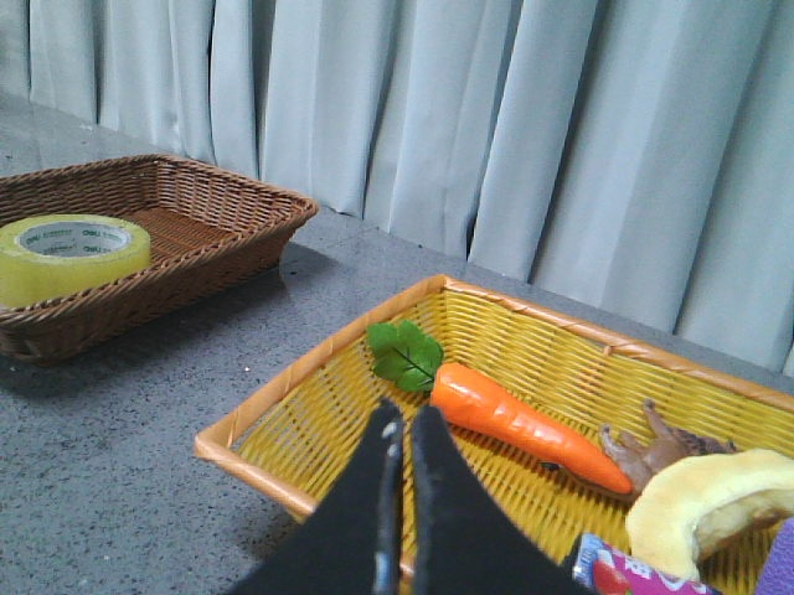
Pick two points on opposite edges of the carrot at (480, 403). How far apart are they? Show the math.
Real size ≈ 19.0 cm
Edges: (368, 331), (620, 494)
Size in pixels = sqrt((620 - 368)^2 + (494 - 331)^2) = 300 px
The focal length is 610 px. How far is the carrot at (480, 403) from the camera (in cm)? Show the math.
Depth = focal length * real size / size in pixels = 610 * 19.0 / 300 = 38.6 cm
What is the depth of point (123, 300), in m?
0.436
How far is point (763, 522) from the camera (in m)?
0.335
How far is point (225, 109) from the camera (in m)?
0.854
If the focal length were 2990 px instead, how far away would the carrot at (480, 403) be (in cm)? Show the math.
Depth = focal length * real size / size in pixels = 2990 * 19.0 / 300 = 189.4 cm
